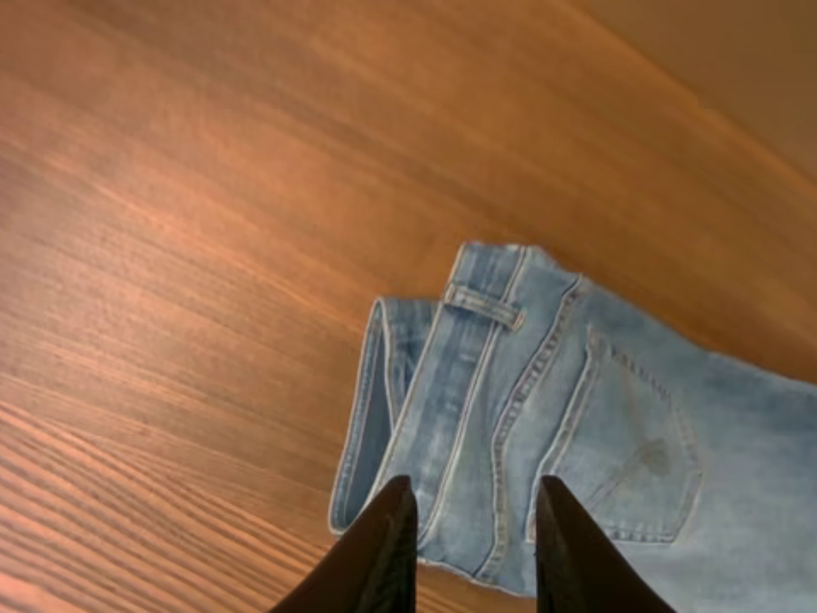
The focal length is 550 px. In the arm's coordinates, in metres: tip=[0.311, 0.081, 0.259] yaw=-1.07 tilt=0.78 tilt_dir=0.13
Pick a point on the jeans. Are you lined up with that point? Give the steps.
Jeans: at (783, 494)
Spot straight below the gripper: (329, 465)
Gap right in the picture: about 0.361 m
Gap up in the picture: about -0.022 m
Picture right, in the arm's axes = (cos(yaw), sin(yaw)) = (cos(-1.07), sin(-1.07)) = (0.480, -0.877)
Picture up, in the arm's axes = (-sin(yaw), cos(yaw)) = (0.877, 0.480)
Move = gap right * picture right + gap up * picture up = 0.361 * (0.480, -0.877) + (-0.022) * (0.877, 0.480) = (0.154, -0.327) m
Target = tip + move = (0.311, 0.081) + (0.154, -0.327) = (0.465, -0.246) m
Length of the move = sqrt(0.154^2 + (-0.327)^2) = 0.361 m
Lined up (within 0.02 m)? 0.361 >= 0.02, so no
